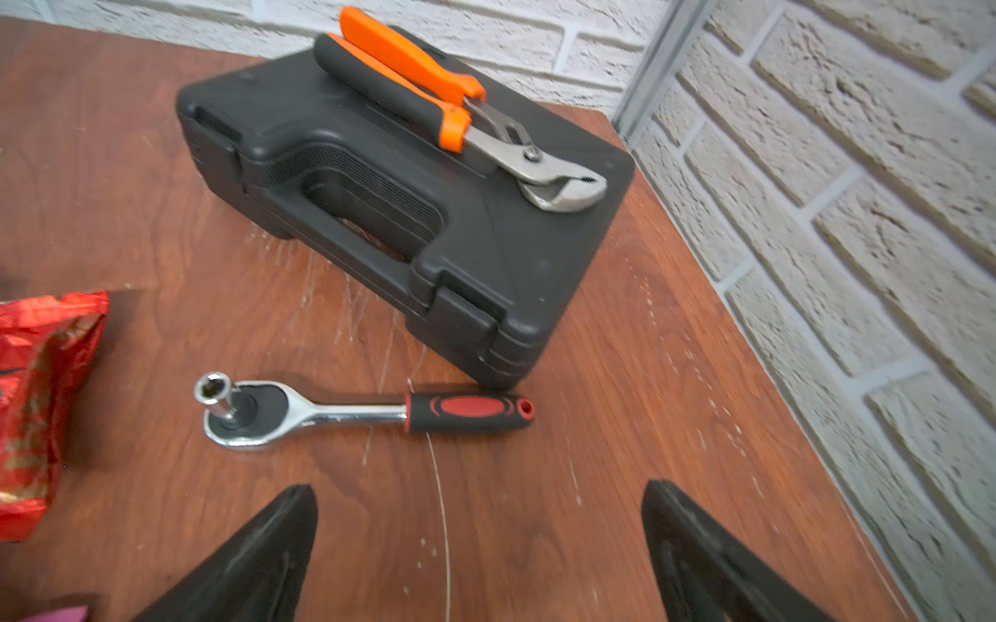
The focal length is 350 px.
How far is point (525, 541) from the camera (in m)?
0.158
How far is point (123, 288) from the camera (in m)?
0.176
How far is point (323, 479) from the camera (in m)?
0.150
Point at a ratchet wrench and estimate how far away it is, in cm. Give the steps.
Location: (253, 411)
Opposite edges: (205, 408), (505, 432)
Size in the image = √((505 − 205)² + (432 − 408)²) = 301 px
Actual size ≈ 12.1 cm
Depth = focal length × actual size / size in the image = 350 × 12.1 / 301 = 14.1 cm
